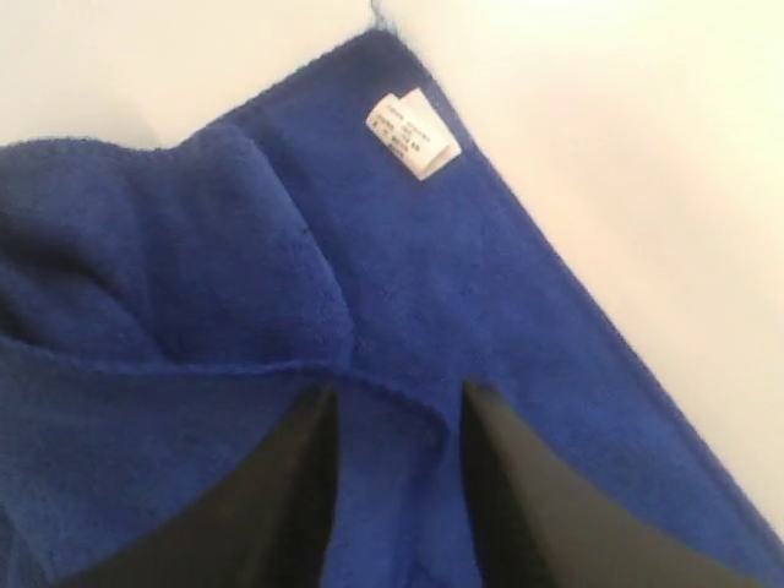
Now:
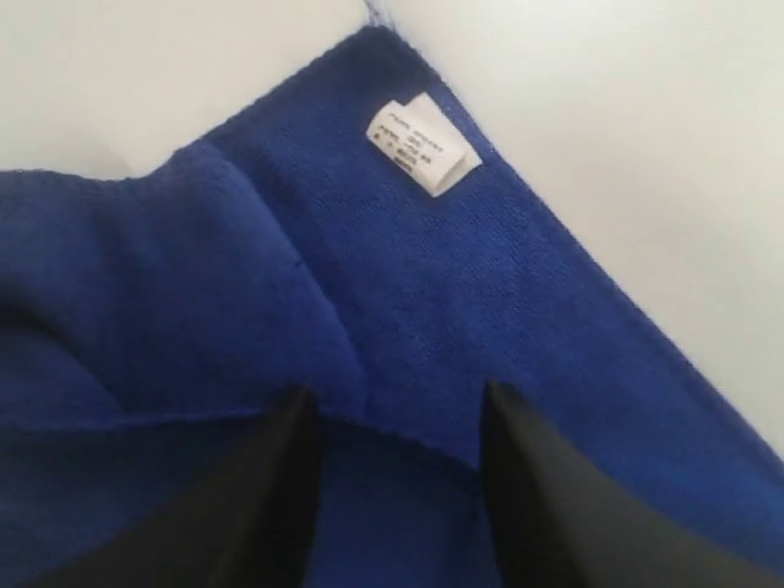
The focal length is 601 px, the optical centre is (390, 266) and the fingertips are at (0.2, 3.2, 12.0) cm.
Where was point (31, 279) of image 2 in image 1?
[81, 231]
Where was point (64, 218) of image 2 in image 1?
[106, 181]
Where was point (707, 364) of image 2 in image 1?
[627, 328]
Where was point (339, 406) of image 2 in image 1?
[332, 350]
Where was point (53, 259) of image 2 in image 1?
[99, 214]
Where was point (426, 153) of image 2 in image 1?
[416, 142]
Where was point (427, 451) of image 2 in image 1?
[409, 401]
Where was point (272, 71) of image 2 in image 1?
[285, 61]
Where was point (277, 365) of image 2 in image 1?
[285, 311]
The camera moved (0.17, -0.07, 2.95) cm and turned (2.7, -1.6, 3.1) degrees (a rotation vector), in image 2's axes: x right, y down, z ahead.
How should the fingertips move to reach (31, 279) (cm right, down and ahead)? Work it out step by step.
In image 1: (81, 231)
Lens distortion: small
With the camera's turn undone = (81, 231) rotated by (-2.7, 1.6, -3.1) degrees = (102, 276)
Shift in x = 102 − 31 = 71 px
Pixels from centre = 102 − 390 = -288 px
Depth = (focal length × move right − pixels from centre × move ahead) ÷ shift = (601 × 0.17 − (-288) × 2.95) ÷ 71 = (102.17 − (-849.6)) ÷ 71 = 951.77 ÷ 71 = 13.4 cm
Right of the camera = (x − centre x) × depth ÷ focal length = (31 − 390) × 13.4 ÷ 601 = -8.0 cm
Down from the camera = (y − centre y) × depth ÷ focal length = (279 − 266) × 13.4 ÷ 601 = 0.3 cm
Offset = (right, down, depth) − fingertips = (-8.0, 0.3, 13.4) − (0.2, 3.2, 12.0) = (-8.2, -2.9, 1.4) cm
Between the fingers? no
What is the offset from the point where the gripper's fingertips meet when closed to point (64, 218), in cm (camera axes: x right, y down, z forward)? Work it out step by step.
In image 1: (106, 181)
Lens distortion: small
With the camera's turn undone = (106, 181) rotated by (-2.7, 1.6, -3.1) degrees = (124, 225)
Shift in x = 124 − 64 = 60 px
Pixels from centre = 124 − 390 = -266 px
Depth = (focal length × move right − pixels from centre × move ahead) ÷ shift = (601 × 0.17 − (-266) × 2.95) ÷ 60 = (102.17 − (-784.7)) ÷ 60 = 886.87 ÷ 60 = 14.8 cm
Right of the camera = (x − centre x) × depth ÷ focal length = (64 − 390) × 14.8 ÷ 601 = -8.0 cm
Down from the camera = (y − centre y) × depth ÷ focal length = (218 − 266) × 14.8 ÷ 601 = -1.2 cm
Offset = (right, down, depth) − fingertips = (-8.0, -1.2, 14.8) − (0.2, 3.2, 12.0) = (-8.2, -4.4, 2.8) cm
Between the fingers? no
